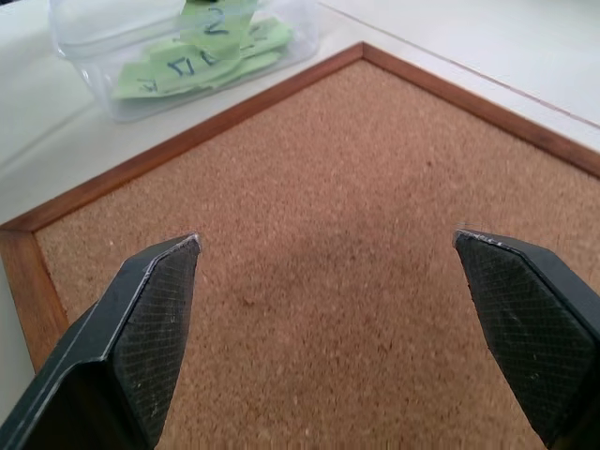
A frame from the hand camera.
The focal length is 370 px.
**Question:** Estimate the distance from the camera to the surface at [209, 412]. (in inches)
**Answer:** Approx. 5.7 in

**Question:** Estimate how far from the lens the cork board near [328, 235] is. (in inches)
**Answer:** Approx. 7.6 in

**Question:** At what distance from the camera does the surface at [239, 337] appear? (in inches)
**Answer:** Approx. 6.4 in

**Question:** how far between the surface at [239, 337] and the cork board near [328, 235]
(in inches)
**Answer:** Approx. 2.7 in

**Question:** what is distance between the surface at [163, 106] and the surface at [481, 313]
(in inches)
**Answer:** Approx. 10.8 in

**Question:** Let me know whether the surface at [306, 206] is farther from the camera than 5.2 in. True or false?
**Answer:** True

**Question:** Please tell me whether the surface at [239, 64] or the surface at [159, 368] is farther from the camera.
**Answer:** The surface at [239, 64]

